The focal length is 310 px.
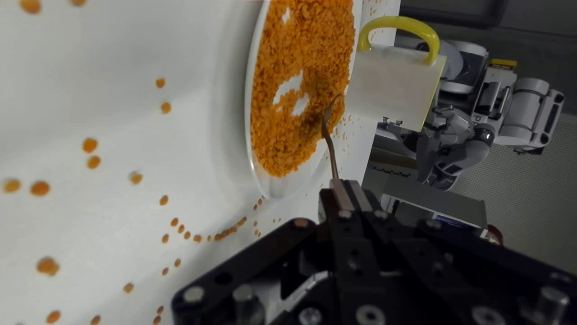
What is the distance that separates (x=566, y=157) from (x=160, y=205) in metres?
2.855

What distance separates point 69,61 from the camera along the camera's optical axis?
84 mm

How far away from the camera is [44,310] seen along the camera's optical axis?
100 mm

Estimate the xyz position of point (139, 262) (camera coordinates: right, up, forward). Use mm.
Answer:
(-63, -44, 134)

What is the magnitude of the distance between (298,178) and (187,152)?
0.423 ft

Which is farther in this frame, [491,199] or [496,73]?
[491,199]

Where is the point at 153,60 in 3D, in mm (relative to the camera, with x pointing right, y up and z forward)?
(-46, 36, 108)

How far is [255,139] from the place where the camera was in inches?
6.94

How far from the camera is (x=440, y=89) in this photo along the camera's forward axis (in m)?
1.656

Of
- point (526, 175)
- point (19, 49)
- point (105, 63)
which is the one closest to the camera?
point (19, 49)

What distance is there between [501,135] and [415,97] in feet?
5.303

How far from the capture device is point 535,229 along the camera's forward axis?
2.378 meters

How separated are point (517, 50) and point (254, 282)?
2.738 metres

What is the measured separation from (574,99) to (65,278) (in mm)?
2775

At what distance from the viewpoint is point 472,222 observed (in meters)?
2.152

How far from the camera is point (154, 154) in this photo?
123mm

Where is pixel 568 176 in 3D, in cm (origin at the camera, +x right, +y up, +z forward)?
(200.6, -10.3, 218.0)

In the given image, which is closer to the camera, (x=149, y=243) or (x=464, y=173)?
(x=149, y=243)

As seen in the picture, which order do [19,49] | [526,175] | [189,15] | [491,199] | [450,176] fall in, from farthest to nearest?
[491,199], [526,175], [450,176], [189,15], [19,49]

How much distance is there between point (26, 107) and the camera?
0.257 feet

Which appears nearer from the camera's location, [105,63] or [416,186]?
[105,63]

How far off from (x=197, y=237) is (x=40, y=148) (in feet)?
0.319

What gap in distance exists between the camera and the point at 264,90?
0.550ft
